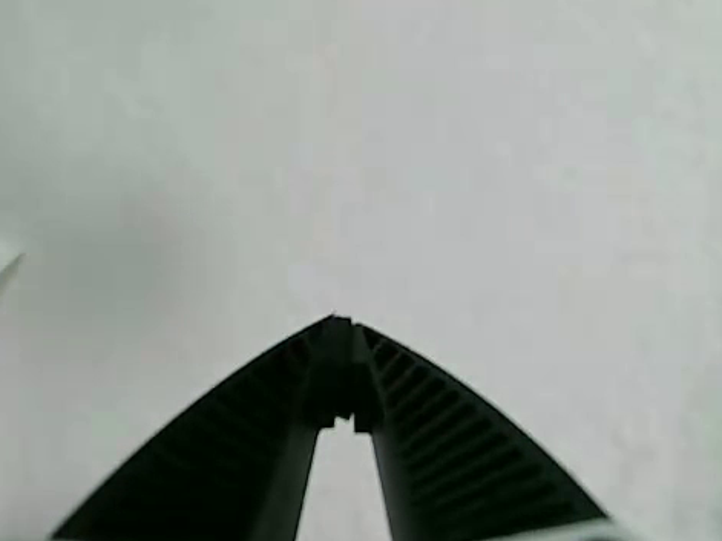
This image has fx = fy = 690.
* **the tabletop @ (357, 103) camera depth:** 20.0cm
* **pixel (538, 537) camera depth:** 7.9cm
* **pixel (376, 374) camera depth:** 11.5cm
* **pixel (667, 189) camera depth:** 19.7cm
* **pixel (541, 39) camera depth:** 19.7cm
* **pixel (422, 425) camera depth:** 10.2cm
